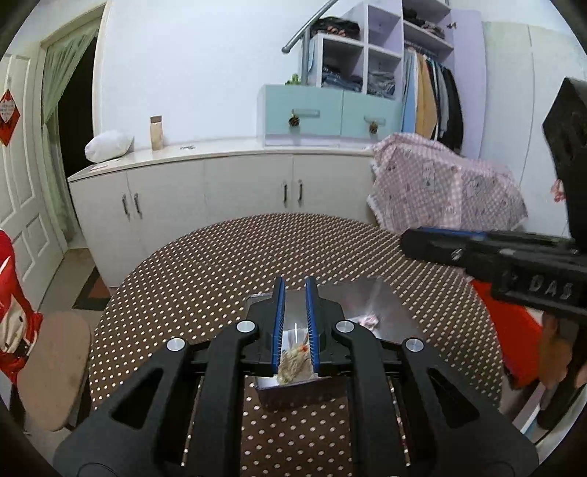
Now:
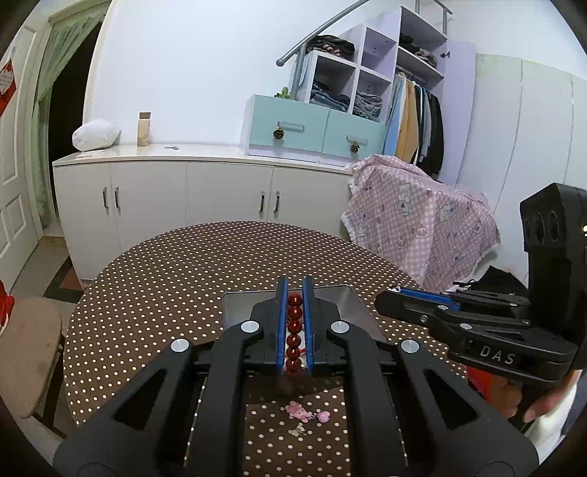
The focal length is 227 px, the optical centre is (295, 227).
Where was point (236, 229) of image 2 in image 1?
[260, 223]
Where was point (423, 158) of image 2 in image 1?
[444, 133]
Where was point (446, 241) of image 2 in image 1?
[474, 218]
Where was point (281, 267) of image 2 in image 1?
[308, 260]
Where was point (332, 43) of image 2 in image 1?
[335, 24]
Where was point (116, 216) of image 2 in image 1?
[138, 221]
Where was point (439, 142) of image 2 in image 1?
[457, 116]
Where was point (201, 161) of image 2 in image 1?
[219, 157]
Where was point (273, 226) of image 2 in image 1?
[297, 217]
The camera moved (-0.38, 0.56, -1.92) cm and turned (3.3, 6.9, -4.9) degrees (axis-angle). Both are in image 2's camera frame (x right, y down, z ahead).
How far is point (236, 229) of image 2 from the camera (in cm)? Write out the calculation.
Same point in image 1: (260, 223)
Lens distortion: small
Corrected for the turn = (260, 223) rotated by (-3.3, -6.9, 4.9) degrees = (231, 232)
Shift in x = 231 - 236 = -5 px, too small to triangulate
Depth ≈ 46.9 cm
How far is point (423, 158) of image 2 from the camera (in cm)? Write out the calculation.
Same point in image 1: (444, 133)
Lens distortion: too large to triangulate
Depth ≈ 119.3 cm
